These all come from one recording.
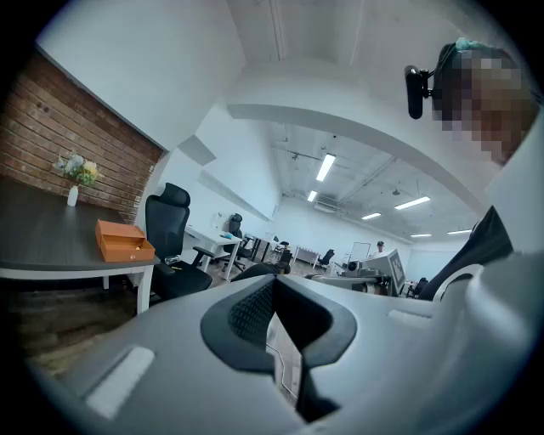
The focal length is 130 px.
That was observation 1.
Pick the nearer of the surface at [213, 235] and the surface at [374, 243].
The surface at [213, 235].
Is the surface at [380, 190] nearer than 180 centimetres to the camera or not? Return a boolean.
False
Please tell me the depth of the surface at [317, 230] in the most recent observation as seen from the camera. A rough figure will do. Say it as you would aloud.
Five hundred thirty centimetres.
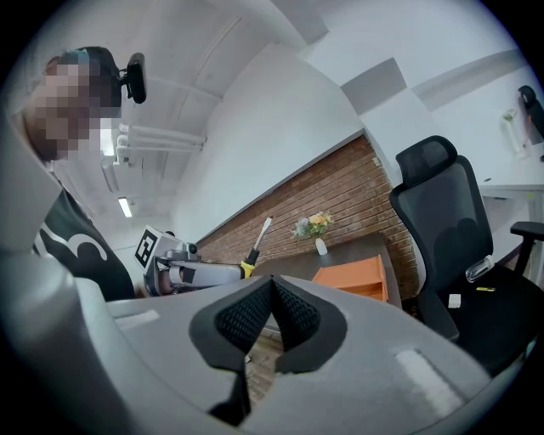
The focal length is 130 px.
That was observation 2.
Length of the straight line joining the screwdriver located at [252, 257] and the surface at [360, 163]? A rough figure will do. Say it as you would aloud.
Ninety-six centimetres.
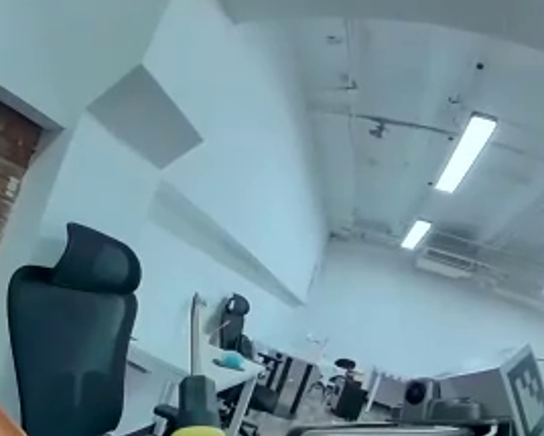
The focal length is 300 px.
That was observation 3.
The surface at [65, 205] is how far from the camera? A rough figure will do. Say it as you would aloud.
Seventy-four centimetres.
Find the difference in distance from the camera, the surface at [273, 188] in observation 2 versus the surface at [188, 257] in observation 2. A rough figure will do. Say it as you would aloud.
Ninety-four centimetres.
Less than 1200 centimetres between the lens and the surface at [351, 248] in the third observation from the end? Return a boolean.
True
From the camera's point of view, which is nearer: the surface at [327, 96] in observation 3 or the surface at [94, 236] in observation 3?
The surface at [94, 236] in observation 3.
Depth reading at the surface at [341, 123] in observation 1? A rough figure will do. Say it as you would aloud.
Eighty-eight centimetres.
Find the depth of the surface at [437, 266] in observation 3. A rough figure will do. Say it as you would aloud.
Four hundred eighty-eight centimetres.
